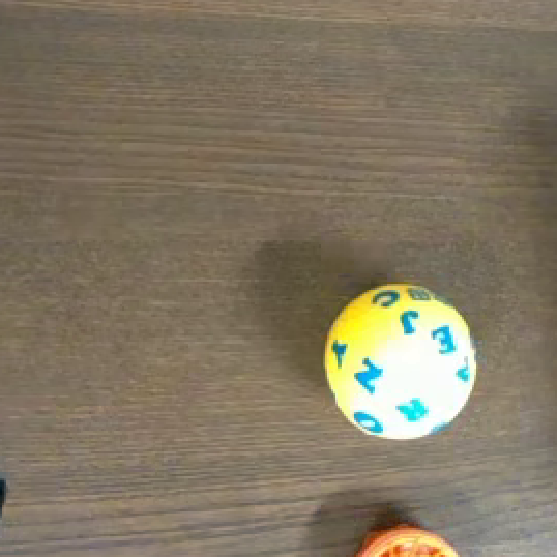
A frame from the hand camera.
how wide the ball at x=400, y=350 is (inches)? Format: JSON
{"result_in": 2.5}
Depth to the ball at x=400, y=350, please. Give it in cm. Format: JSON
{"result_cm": 27.1}
